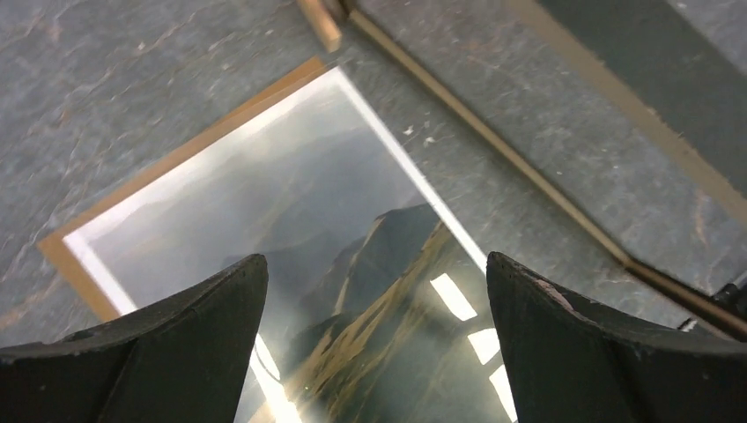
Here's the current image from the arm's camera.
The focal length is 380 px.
the thin brown board at pixel <53, 247> approach-axis distance ahead of gripper:
104 millimetres
left or right from the gripper to the thin brown board at pixel <53, 247>:
left
